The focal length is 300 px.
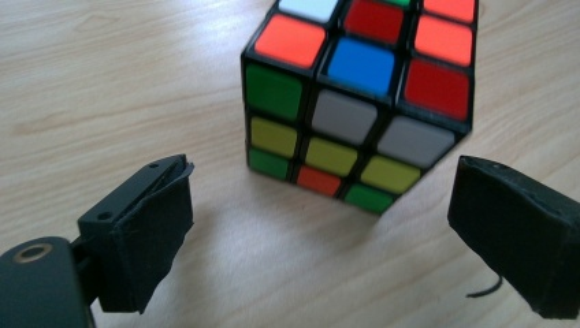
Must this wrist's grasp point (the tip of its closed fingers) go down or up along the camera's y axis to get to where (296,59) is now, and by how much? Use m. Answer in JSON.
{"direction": "up", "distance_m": 0.033}

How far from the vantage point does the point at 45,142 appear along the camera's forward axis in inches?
4.64

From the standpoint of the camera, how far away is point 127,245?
0.061m

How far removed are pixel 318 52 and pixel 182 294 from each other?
85 mm

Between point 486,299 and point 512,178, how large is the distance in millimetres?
54

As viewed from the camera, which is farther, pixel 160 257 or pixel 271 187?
pixel 271 187

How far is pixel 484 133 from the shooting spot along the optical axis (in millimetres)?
136

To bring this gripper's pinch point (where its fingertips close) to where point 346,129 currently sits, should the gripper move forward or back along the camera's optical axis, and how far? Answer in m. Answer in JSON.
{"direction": "back", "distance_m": 0.033}

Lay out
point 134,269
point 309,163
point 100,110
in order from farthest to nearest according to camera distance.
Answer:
point 100,110, point 309,163, point 134,269

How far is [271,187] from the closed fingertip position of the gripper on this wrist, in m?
0.017

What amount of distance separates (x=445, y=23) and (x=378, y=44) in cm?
2.3

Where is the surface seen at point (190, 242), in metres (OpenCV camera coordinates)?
(-0.035, 0.028, 0.104)

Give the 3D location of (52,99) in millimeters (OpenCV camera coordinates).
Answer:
(-103, -28, 128)

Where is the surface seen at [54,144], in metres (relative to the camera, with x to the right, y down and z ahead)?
(-0.095, -0.008, 0.118)

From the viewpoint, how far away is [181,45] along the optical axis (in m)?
0.149

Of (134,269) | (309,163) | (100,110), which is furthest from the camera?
(100,110)

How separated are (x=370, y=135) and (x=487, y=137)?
3.51 inches

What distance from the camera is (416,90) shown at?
2.80 inches

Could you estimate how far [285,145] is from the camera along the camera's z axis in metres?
0.097

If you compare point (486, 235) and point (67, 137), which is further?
point (67, 137)

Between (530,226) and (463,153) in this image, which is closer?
(530,226)

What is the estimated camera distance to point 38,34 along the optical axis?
0.145 metres

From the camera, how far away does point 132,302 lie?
64 mm

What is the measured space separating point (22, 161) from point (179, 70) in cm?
7.2

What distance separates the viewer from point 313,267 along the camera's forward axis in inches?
4.06

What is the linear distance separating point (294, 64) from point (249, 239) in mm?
63

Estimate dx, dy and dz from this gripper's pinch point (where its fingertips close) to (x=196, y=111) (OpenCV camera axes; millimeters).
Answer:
(-51, -31, 17)
